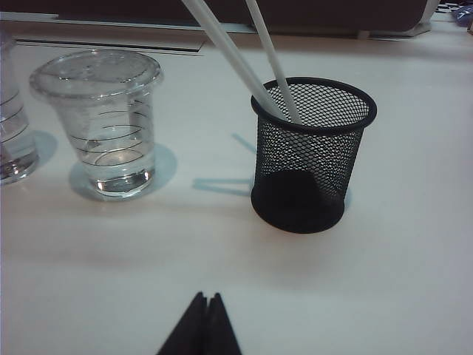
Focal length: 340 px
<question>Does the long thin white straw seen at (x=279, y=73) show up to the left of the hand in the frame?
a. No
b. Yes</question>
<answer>a</answer>
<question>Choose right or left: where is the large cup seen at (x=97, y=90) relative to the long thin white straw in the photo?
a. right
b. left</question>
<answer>b</answer>
